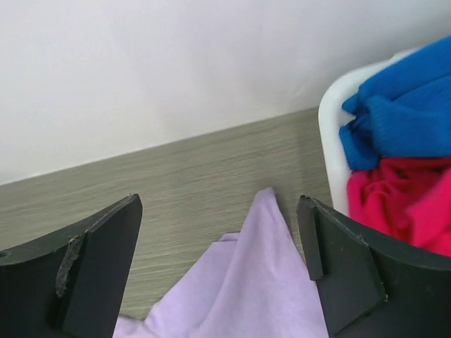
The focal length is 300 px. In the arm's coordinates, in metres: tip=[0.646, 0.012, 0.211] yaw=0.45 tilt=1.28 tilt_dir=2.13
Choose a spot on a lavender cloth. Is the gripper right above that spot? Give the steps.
Lavender cloth: at (248, 297)
Spot straight below the gripper: (278, 247)
Offset right in the image ≈ -0.033 m
Offset up in the image ≈ -0.047 m
Image right, in the arm's axes = (cos(yaw), sin(yaw)) = (cos(0.45), sin(0.45)) = (0.900, 0.435)
Image up, in the arm's axes = (-sin(yaw), cos(yaw)) = (-0.435, 0.900)
Move = offset right · image right + offset up · image up = -0.033 · (0.900, 0.435) + (-0.047) · (-0.435, 0.900) = (-0.009, -0.057) m
Goal = tip + move = (0.646, 0.012) + (-0.009, -0.057) = (0.637, -0.045) m
Length of the move = √((-0.009)² + (-0.057)²) = 0.058 m
Lined up (within 0.02 m)? 0.058 ≥ 0.02, so no
